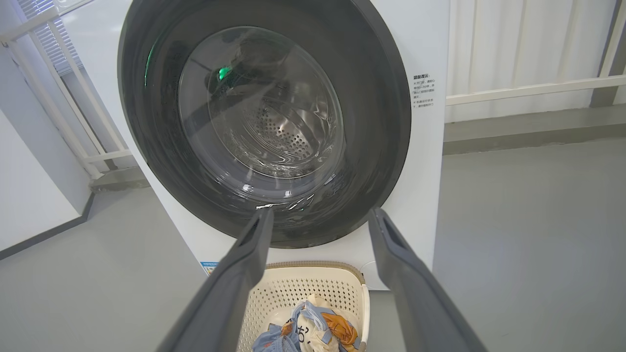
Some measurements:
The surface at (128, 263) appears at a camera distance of 33.5 inches.
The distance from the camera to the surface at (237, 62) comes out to 15.0 inches.
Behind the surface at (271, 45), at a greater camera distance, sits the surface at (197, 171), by 4.2 inches.
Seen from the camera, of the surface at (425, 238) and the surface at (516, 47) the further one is the surface at (516, 47).
